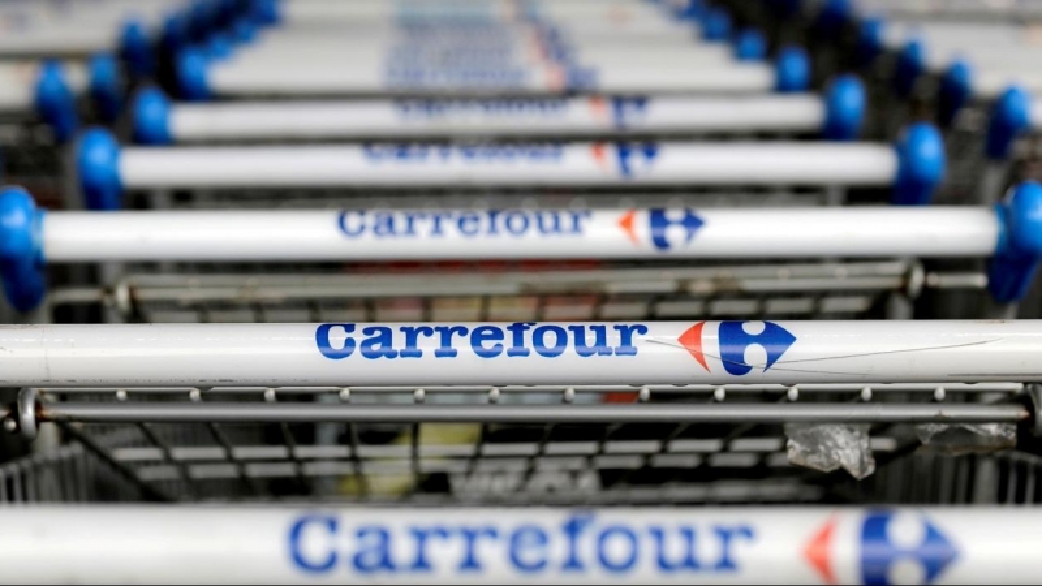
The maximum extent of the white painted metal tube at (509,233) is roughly 0.490 m.
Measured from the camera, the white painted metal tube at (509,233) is 0.856 m away.
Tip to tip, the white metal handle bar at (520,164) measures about 0.490 m.
